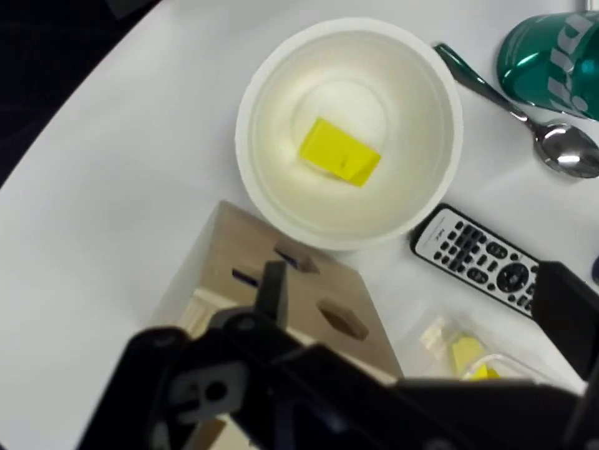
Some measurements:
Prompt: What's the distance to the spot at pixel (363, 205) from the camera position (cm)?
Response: 36.2 centimeters.

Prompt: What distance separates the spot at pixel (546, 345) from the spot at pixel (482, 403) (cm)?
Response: 44.7 centimeters.

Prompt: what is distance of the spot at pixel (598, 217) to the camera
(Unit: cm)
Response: 41.4 centimeters.

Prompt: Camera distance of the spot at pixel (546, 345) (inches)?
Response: 18.3 inches.

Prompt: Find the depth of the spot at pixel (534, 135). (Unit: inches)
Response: 15.0 inches.

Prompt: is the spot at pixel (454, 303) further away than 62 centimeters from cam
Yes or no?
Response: No.

